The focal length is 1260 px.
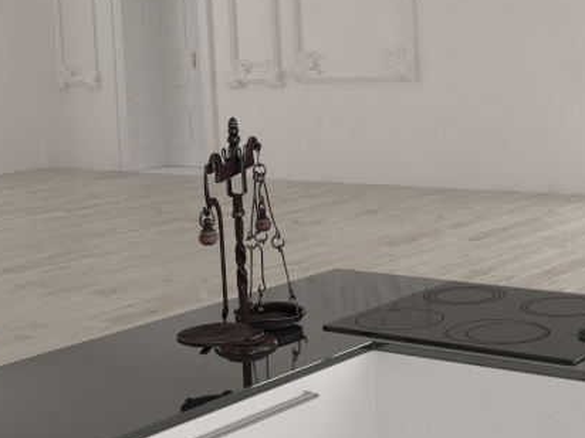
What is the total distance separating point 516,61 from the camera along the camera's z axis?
35.6 ft

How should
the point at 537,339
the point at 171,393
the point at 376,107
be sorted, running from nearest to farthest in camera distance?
the point at 171,393 < the point at 537,339 < the point at 376,107

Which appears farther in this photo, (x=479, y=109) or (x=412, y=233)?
(x=479, y=109)

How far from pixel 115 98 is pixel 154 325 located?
457 inches

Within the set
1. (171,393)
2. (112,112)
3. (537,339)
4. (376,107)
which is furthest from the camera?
(112,112)

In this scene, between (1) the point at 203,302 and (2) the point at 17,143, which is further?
(2) the point at 17,143

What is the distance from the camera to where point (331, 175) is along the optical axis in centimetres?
1246

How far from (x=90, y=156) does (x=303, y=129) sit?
10.8 feet

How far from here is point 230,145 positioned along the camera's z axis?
2.62 m

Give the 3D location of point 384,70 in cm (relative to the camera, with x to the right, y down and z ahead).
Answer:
(87, -141, 1183)

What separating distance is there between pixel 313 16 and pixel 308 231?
345 cm

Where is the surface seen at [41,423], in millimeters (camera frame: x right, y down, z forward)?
(-429, 348, 2272)

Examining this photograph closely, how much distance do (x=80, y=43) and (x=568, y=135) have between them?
6.43m

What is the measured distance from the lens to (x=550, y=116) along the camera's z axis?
10.7 meters

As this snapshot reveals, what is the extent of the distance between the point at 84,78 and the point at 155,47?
887 mm

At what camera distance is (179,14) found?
1434cm

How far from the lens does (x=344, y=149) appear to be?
1230cm

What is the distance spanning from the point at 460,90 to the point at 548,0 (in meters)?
1.23

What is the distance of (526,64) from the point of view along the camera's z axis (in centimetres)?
1079

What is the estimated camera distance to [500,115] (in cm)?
1105

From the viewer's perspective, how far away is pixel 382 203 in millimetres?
10815

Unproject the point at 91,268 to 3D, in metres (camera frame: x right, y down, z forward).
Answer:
(-1.33, 0.32, 8.61)

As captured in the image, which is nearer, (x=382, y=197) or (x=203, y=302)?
(x=203, y=302)
